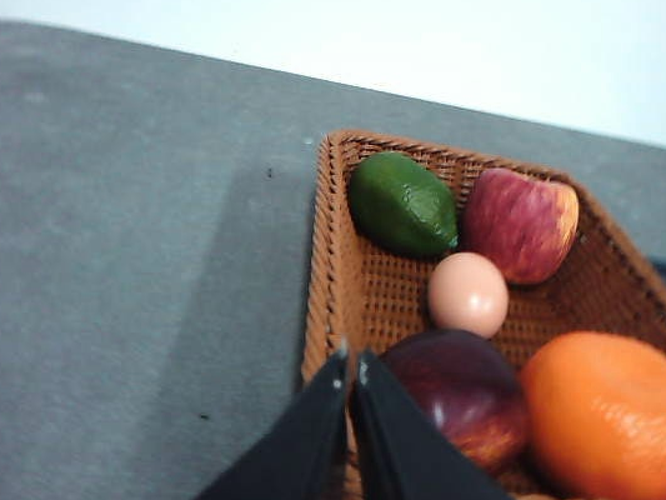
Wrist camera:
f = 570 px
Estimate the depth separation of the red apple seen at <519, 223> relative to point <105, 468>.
0.107m
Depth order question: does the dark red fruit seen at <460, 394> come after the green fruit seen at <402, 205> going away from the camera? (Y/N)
N
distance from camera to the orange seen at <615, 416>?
0.213m
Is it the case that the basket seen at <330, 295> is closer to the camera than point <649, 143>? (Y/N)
Y
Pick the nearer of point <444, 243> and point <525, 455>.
point <525, 455>
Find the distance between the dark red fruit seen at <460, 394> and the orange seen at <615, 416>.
0.062m
